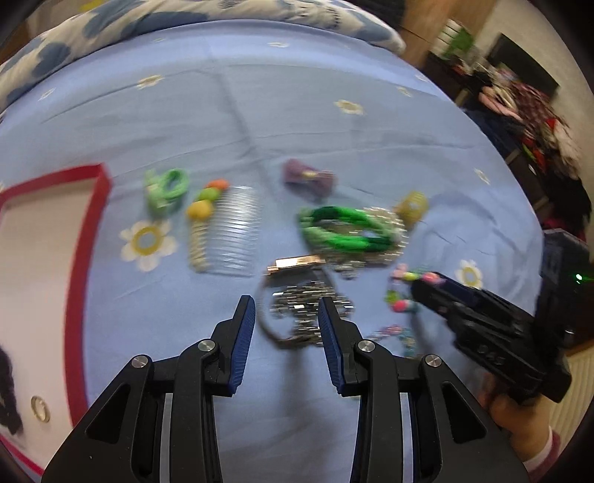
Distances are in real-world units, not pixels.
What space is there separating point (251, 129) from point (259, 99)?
0.251 feet

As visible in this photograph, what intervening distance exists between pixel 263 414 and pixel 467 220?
1.115 ft

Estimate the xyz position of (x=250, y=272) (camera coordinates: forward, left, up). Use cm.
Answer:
(16.3, 2.6, -2.0)

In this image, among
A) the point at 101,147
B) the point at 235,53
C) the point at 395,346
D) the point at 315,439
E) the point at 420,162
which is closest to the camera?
the point at 315,439

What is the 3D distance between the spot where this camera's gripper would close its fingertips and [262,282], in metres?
0.04

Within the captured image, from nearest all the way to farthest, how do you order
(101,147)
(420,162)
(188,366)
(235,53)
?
(188,366)
(101,147)
(420,162)
(235,53)

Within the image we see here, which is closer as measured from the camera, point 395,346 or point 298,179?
point 395,346

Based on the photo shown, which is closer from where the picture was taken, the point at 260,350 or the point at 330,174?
the point at 260,350

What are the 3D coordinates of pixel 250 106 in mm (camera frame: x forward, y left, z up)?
(254, 46, 178)

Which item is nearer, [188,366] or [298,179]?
[188,366]

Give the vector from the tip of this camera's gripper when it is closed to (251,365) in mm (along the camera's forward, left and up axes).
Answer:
(2, 22, -43)

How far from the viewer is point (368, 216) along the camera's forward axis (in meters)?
0.18

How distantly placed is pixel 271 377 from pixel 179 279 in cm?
9.1

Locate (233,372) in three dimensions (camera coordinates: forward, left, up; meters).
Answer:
(0.071, 0.019, -0.045)

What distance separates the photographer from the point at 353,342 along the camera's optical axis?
3.25 inches

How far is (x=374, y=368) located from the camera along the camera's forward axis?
2.58 inches

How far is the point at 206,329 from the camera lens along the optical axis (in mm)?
138

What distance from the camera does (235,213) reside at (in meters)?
0.18

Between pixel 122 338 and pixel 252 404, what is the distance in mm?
99

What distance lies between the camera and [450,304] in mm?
134

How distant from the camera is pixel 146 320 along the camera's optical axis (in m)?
0.13

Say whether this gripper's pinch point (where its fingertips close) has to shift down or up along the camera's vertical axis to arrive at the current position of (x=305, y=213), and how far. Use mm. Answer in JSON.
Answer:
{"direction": "up", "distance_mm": 61}

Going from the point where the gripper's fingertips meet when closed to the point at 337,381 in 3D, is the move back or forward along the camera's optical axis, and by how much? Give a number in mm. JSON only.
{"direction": "back", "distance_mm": 59}

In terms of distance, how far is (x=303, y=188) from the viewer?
0.690 ft

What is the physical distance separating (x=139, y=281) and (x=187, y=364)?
0.10m

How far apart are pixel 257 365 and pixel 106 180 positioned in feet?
0.66

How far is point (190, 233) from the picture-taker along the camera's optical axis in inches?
6.53
